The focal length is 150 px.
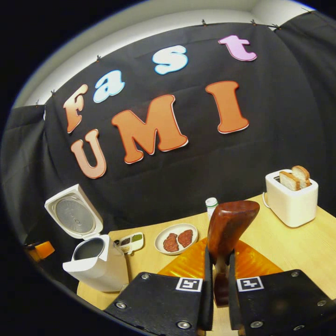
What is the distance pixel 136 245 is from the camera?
2.042ft

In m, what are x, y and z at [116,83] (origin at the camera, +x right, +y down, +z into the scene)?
(-0.348, -0.531, 0.701)

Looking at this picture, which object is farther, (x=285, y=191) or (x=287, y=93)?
(x=287, y=93)

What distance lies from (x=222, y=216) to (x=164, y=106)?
2.305ft

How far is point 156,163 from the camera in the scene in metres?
0.769

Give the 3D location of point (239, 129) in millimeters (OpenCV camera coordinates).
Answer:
(325, -212, 628)

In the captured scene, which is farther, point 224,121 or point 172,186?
point 172,186

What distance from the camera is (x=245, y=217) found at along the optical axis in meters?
0.073

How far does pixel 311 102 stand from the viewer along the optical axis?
45.5 centimetres

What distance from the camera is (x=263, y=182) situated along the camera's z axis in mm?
668

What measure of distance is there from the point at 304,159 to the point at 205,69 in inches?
30.10

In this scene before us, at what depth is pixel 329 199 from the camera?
0.454 metres

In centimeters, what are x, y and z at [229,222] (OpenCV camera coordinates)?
(3.3, 3.6, 7.6)

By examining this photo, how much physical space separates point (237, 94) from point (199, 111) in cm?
20.6

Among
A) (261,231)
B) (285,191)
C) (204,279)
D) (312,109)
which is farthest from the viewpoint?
(312,109)

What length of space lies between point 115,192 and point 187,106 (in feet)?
2.233

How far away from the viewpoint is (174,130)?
69.8cm

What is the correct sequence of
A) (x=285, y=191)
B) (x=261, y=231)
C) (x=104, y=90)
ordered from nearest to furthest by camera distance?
1. (x=285, y=191)
2. (x=261, y=231)
3. (x=104, y=90)

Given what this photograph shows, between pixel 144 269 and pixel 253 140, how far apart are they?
2.650ft

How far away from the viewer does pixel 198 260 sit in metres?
0.091

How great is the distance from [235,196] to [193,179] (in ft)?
0.841

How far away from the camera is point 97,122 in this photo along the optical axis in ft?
2.555

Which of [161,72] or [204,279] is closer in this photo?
[204,279]
